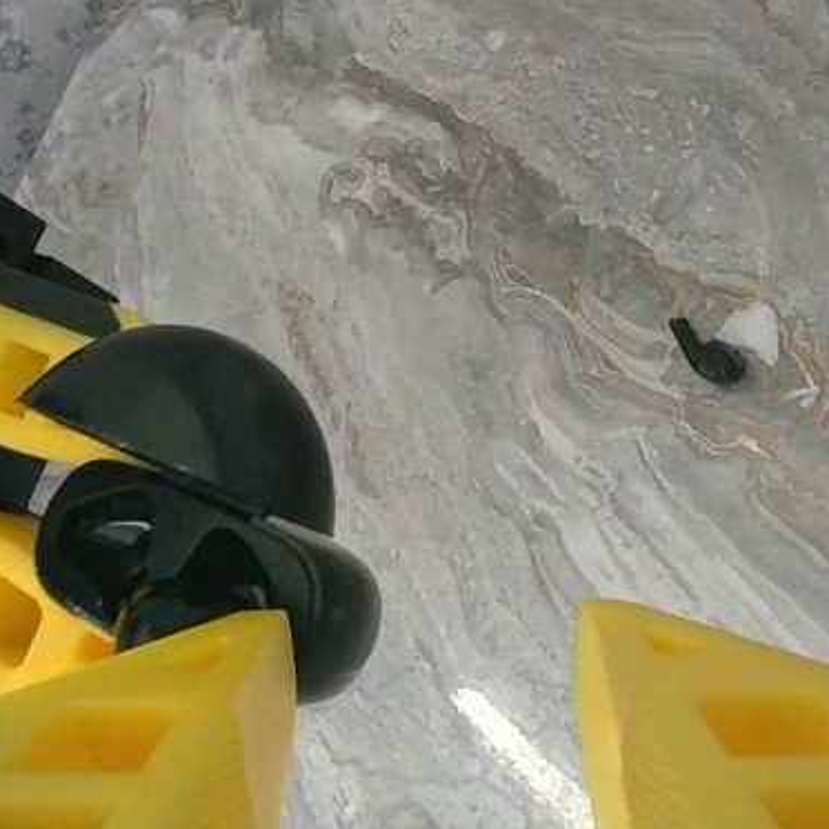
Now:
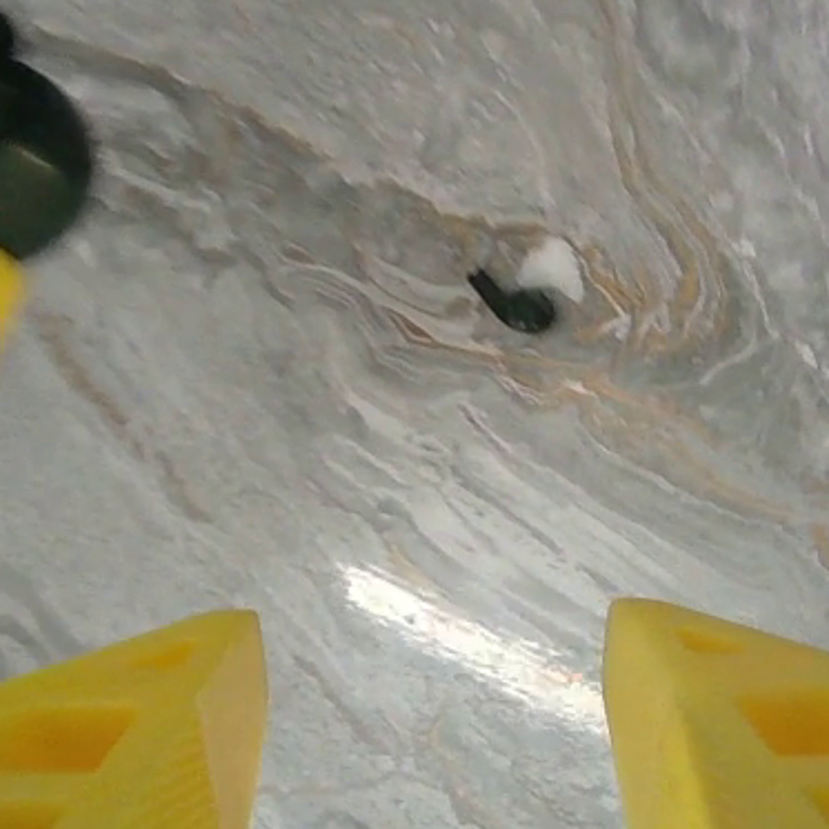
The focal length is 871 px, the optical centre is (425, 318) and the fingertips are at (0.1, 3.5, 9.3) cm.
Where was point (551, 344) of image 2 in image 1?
[735, 400]
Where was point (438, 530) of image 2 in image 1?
[584, 552]
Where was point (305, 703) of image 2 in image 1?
[414, 687]
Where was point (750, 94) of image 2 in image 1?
out of view
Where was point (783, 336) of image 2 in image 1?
out of view
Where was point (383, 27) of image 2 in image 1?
[648, 98]
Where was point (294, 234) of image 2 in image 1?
[522, 260]
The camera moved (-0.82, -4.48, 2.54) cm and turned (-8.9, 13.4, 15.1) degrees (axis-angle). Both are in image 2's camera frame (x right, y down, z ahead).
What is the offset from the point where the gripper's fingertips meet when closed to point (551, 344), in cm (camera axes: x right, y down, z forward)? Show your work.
Same point in image 1: (735, 400)
Lens distortion: small
Without the rotation = (735, 400) rotated by (8.9, -13.4, -15.1) degrees = (515, 211)
Parallax in y = 211 - 344 = -133 px
Pixels from centre = 211 - 318 = -107 px
Depth = (focal length × move down - pixels from centre × move ahead) / parallax = (871 × (-4.48) - (-107) × 2.54) / (-133) = (-3902.08 - (-271.78)) / (-133) = -3630.3 / (-133) = 27.3 cm
Right of the camera = (x - centre x) × depth / focal length = (551 - 425) × 27.3 / 871 = 3.9 cm
Down from the camera = (y - centre y) × depth / focal length = (344 - 318) × 27.3 / 871 = 0.8 cm
Offset = (right, down, depth) - fingertips = (3.9, 0.8, 27.3) - (0.1, 3.5, 9.3) = (3.8, -2.7, 18.0) cm
Between the fingers? no
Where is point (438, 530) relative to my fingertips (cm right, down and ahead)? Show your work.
Same point in image 1: (584, 552)
Lens distortion: small
Without the rotation = (584, 552) rotated by (8.9, -13.4, -15.1) degrees = (414, 389)
Parallax in y = 389 - 530 = -141 px
Pixels from centre = 389 - 318 = 71 px
Depth = (focal length × move down - pixels from centre × move ahead) / parallax = (871 × (-4.48) - 71 × 2.54) / (-141) = (-3902.08 - 180.34) / (-141) = -4082.42 / (-141) = 29.0 cm
Right of the camera = (x - centre x) × depth / focal length = (438 - 425) × 29.0 / 871 = 0.4 cm
Down from the camera = (y - centre y) × depth / focal length = (530 - 318) × 29.0 / 871 = 7.1 cm
Offset = (right, down, depth) - fingertips = (0.4, 7.1, 29.0) - (0.1, 3.5, 9.3) = (0.3, 3.6, 19.7) cm
Between the fingers? no
